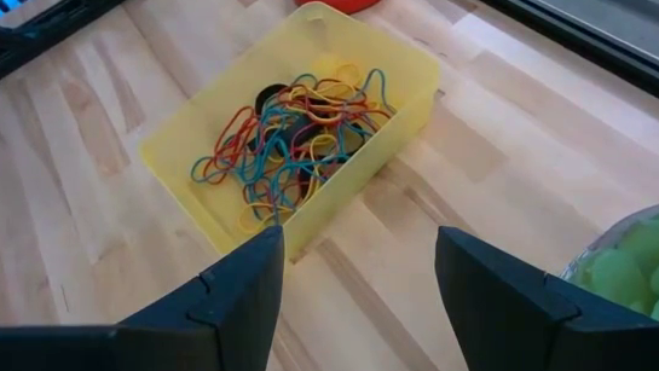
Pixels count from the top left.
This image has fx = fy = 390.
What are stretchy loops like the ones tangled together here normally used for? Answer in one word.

Bundling

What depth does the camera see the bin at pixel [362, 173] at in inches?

14.4 inches

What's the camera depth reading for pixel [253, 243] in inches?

3.7 inches

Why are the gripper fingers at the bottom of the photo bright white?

They aren't white; the gripper fingers are black.

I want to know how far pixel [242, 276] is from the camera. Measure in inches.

3.0 inches

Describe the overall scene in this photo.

A tabletop with a pale wood pattern holds an open plastic container of tangled, colorful loops and some dark objects. Two black gripper fingers reach in from the bottom edge. Part of a bowl of pale green items shows at the right, and a bit of something red is visible at the top.

